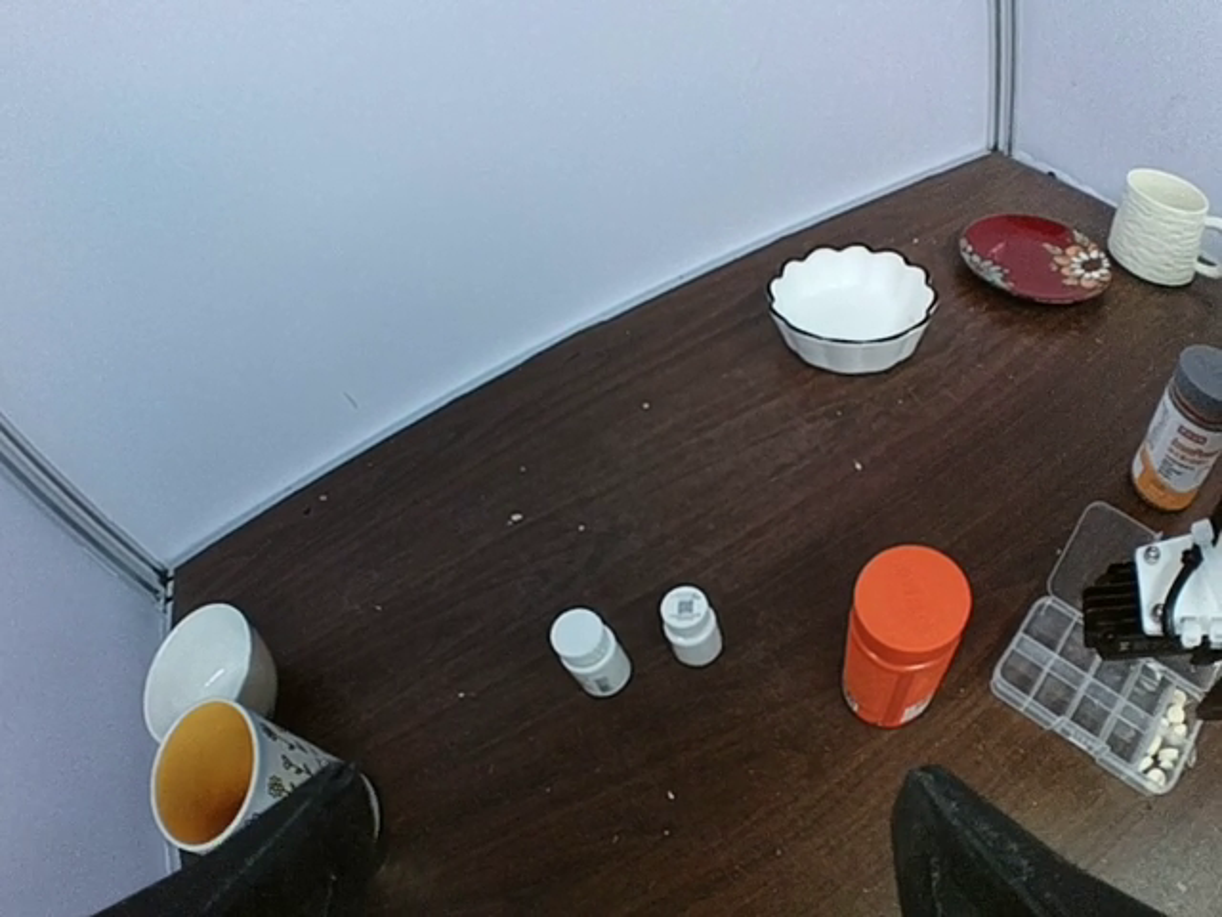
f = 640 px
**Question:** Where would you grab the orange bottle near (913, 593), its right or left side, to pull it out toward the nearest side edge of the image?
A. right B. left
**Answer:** A.

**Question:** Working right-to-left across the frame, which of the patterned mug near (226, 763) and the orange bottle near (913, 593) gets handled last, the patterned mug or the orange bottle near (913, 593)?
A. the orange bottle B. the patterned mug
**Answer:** B.

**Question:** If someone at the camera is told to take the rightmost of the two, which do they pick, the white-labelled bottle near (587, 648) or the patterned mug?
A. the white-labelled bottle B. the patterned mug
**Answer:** A.

